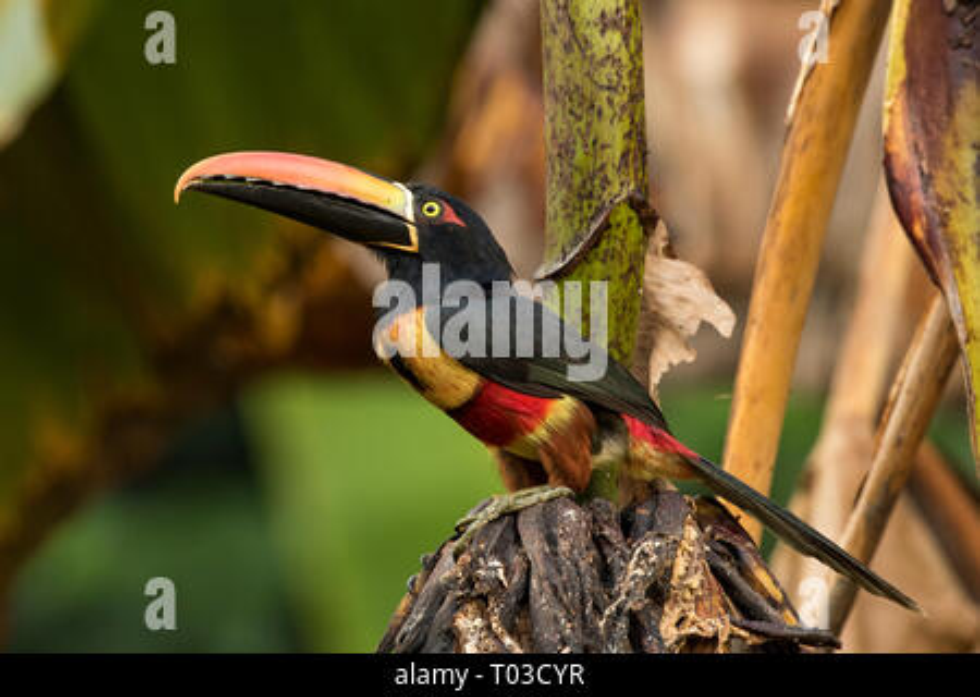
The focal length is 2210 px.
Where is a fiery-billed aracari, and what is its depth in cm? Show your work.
Position in the image: (495, 382)
Edge pixels: (234, 153), (913, 604)
Size in pixels = sqrt((913 - 234)**2 + (604 - 153)**2) = 815 px
True size ~ 36.0 cm
Distance = focal length * true size / size in pixels = 2210 * 36.0 / 815 = 97.6 cm
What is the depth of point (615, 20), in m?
0.915
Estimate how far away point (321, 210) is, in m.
0.941
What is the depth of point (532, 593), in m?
0.859
